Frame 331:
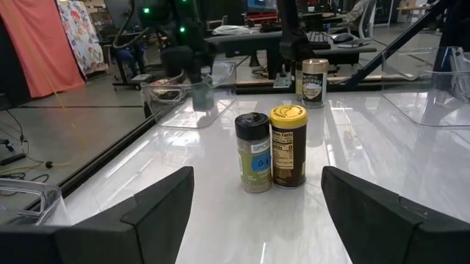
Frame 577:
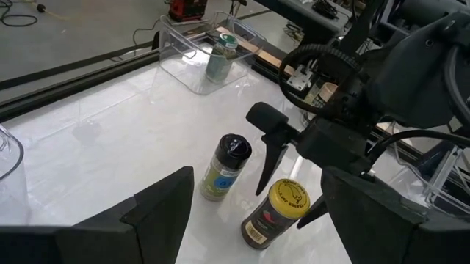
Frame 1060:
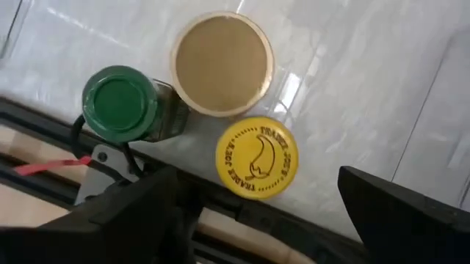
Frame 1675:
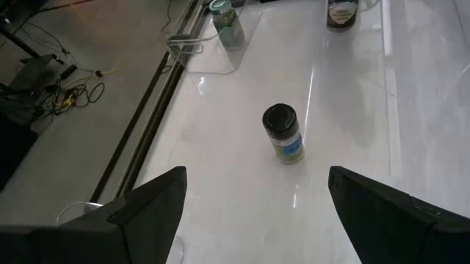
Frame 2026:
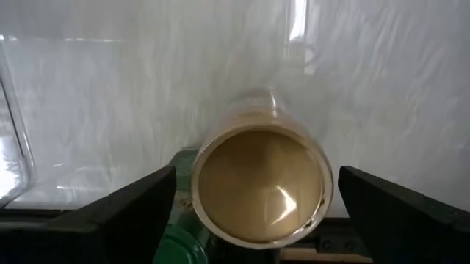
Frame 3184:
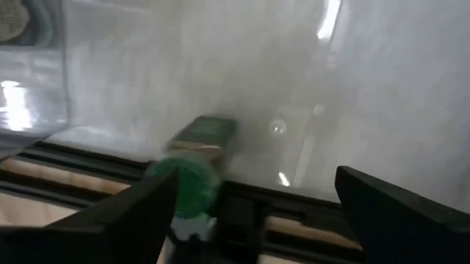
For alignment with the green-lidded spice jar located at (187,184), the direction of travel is left.
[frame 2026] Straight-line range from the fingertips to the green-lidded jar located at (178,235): 48 millimetres.
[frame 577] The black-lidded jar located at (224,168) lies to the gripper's left.
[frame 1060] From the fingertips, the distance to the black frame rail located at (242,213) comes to 132 millimetres.
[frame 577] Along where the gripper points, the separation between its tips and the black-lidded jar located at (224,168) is 178 millimetres.
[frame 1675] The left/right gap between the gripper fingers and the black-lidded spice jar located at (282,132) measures 48 millimetres right.
